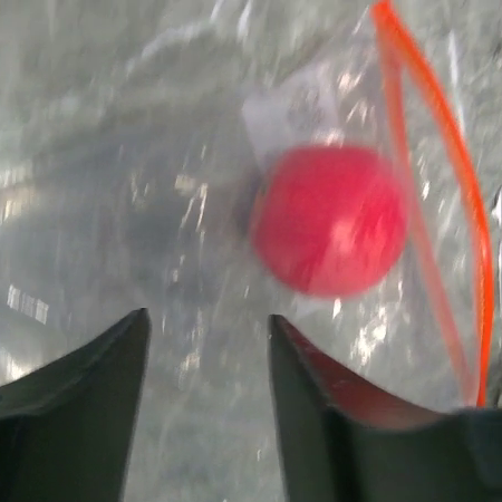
Estimate the real-world distance between the red fruit near (329, 223) and the red-orange zip strip near (398, 49). Measure in centimeters.
Answer:
About 14.9 cm apart.
Is the red fruit near (329, 223) small enough across to fit a 5.6 cm opening?
Answer:
no
Which is nearest the camera out of the red-orange zip strip near (398, 49) and the red fruit near (329, 223)?
Answer:
I'd say the red fruit.
